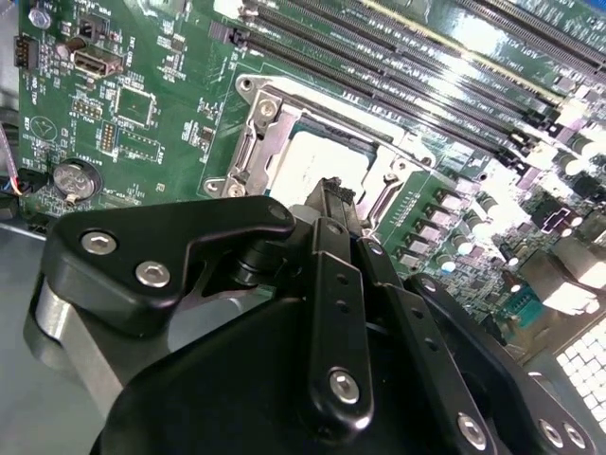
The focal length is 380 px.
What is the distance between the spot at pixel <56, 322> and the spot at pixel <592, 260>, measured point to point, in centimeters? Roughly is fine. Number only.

23

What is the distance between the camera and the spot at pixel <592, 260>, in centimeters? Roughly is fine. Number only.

19

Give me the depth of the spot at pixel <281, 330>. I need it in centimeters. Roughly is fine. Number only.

8

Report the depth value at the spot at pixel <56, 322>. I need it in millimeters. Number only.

75

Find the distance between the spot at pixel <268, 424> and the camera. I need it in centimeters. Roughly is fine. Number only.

6

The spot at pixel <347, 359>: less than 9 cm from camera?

yes

